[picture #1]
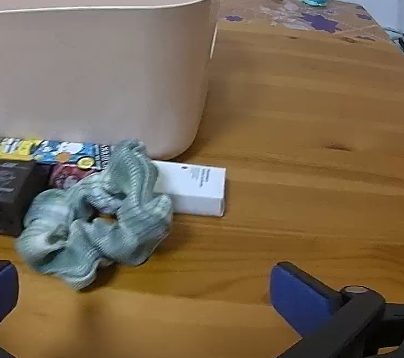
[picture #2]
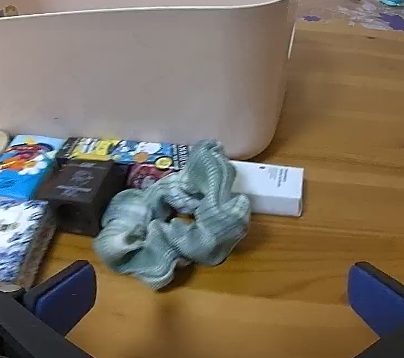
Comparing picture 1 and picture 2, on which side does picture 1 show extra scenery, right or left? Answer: right
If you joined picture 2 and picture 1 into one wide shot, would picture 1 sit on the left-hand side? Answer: no
